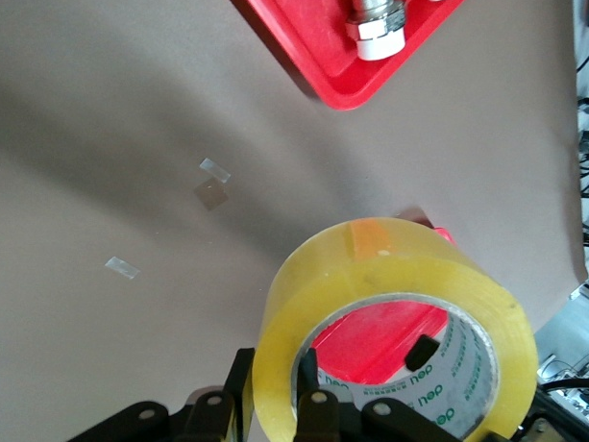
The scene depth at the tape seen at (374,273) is 12.6 cm.
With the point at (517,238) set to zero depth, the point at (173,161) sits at -35.3 cm.
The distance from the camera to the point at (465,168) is 51.0 cm.
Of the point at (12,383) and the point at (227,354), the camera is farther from the point at (227,354).
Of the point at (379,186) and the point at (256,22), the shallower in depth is the point at (256,22).
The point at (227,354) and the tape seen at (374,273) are 42.0 cm apart.
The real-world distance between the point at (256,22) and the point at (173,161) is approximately 13.4 cm.
